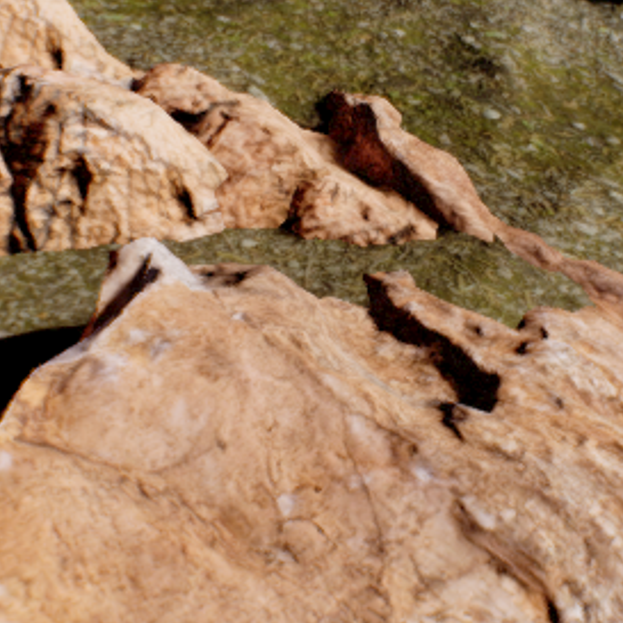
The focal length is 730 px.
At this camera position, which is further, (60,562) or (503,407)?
(503,407)

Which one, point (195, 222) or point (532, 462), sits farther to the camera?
point (195, 222)

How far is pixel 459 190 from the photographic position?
39.4m

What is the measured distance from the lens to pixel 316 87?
168 ft

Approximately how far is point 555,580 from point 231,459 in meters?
8.28

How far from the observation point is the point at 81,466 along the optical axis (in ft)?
58.6

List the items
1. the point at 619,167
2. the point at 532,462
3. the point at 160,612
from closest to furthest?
the point at 160,612 → the point at 532,462 → the point at 619,167

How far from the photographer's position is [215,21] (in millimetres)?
56258

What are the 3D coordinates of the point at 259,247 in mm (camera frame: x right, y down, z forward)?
(-2465, -3405, 36391)

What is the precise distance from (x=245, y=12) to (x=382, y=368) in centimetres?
4276

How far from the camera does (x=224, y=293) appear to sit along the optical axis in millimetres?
24385

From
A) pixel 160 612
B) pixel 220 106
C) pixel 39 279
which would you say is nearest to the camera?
pixel 160 612

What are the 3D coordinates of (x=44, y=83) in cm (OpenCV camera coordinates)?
(-1274, -1120, 3527)

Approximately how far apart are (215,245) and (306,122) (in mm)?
15190

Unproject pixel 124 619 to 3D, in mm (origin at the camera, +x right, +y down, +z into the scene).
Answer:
(-3406, 5591, 15338)

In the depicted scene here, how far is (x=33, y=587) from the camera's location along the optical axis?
50.1 feet

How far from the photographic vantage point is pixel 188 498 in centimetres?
1851

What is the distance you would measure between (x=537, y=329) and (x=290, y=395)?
14696 millimetres

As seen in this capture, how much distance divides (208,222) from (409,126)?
58.0 feet

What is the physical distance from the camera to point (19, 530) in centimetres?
1607

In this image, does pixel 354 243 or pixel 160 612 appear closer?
pixel 160 612

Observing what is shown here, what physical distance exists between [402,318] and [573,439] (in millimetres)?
10109

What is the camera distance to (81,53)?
45.1 metres
